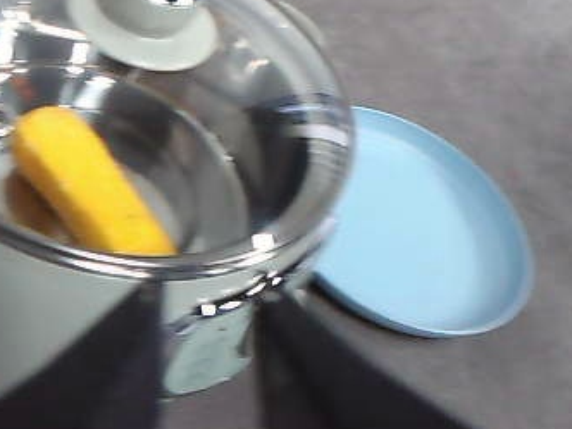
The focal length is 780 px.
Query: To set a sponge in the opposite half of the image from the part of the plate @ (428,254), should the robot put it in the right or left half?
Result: left
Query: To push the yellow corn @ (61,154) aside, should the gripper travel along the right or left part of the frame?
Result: left
